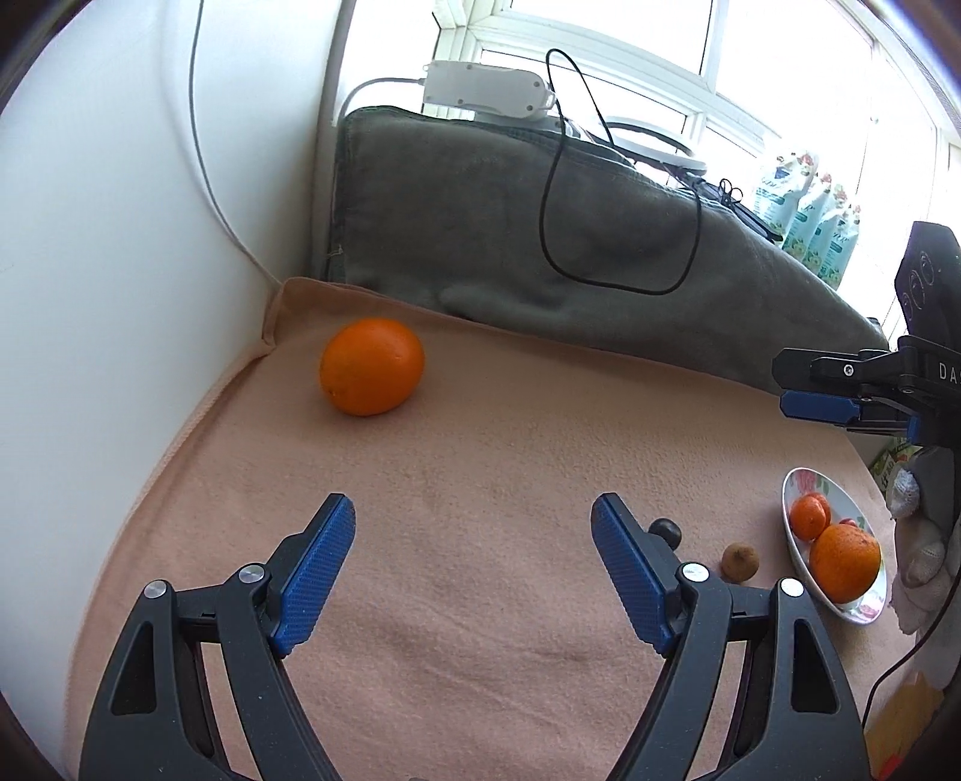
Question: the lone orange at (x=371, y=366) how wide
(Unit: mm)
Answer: about 72 mm

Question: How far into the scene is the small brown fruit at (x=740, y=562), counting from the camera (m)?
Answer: about 0.180 m

